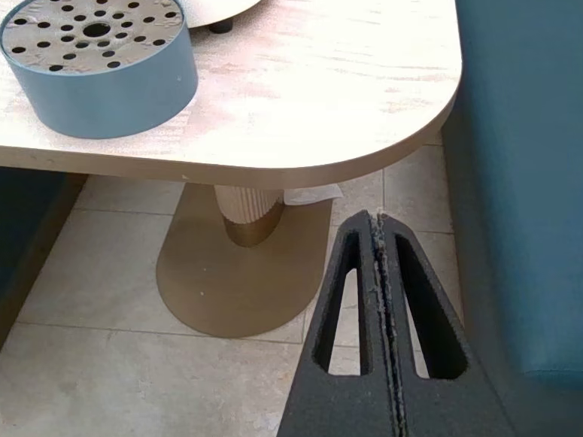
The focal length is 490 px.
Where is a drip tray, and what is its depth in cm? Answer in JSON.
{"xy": [96, 57], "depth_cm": 30.2}
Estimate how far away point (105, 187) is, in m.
1.256
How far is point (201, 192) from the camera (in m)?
1.246
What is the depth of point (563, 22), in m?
0.990
